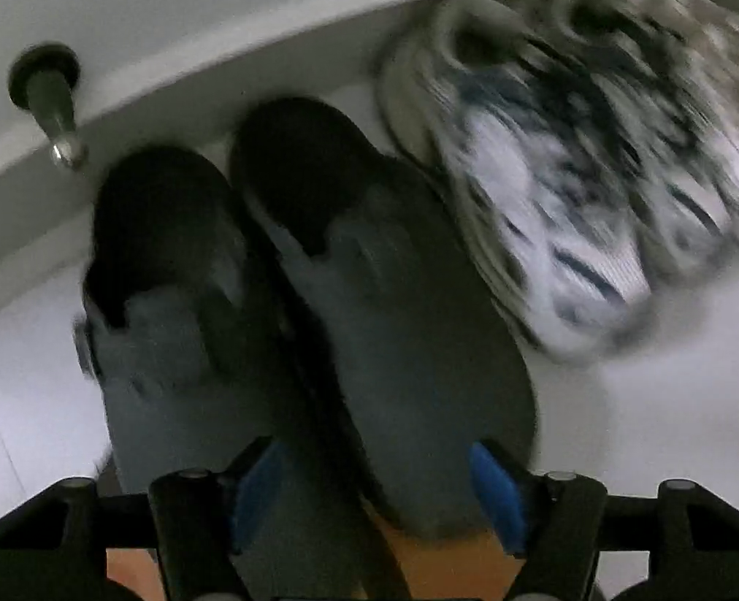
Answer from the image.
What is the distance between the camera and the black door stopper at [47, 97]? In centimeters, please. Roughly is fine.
21 centimeters
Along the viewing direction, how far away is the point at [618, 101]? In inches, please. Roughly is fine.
11 inches
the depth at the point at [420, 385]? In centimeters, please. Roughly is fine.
24 centimeters
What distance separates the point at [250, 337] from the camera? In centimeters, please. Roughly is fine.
22 centimeters
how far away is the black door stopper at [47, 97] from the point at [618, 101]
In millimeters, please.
300 millimeters
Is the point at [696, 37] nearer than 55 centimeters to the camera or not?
yes
